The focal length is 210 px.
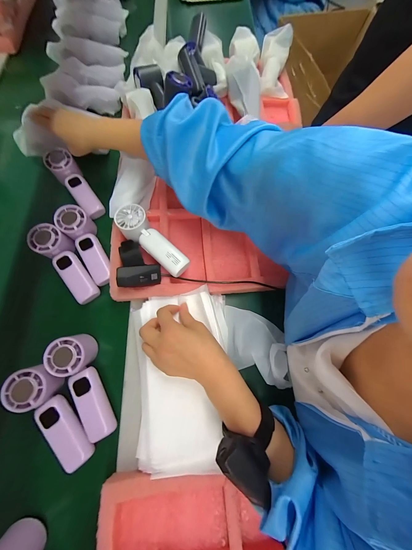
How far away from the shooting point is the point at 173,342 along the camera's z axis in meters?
0.274

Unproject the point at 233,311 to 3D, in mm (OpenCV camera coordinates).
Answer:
(48, 62, 351)

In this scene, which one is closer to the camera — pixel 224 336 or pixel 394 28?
pixel 224 336

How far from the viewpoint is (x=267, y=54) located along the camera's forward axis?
0.516 meters

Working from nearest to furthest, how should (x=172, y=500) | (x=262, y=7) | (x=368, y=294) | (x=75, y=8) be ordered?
(x=368, y=294) < (x=172, y=500) < (x=75, y=8) < (x=262, y=7)

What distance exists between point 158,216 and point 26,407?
0.350 m

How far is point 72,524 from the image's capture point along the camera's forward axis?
0.309 metres

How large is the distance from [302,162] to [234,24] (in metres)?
0.980

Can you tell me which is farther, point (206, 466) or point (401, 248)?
point (206, 466)

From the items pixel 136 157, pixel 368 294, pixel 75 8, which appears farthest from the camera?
pixel 75 8

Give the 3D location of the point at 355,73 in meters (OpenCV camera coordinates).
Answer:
(0.344, -0.462, 0.472)

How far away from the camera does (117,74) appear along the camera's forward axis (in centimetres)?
52.4

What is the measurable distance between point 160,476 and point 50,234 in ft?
1.316

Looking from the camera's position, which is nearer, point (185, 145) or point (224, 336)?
point (185, 145)

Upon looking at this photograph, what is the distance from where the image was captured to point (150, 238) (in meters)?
0.358

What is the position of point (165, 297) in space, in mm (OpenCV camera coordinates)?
(-70, 39, 353)

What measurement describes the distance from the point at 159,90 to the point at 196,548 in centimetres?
78.4

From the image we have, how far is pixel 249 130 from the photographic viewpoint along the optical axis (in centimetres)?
25.8

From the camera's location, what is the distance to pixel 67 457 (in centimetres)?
28.1

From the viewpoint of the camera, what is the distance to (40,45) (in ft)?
2.208

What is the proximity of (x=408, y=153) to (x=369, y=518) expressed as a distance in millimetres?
235

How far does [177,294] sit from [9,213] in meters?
0.454

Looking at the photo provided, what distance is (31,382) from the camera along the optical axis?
28.3 centimetres
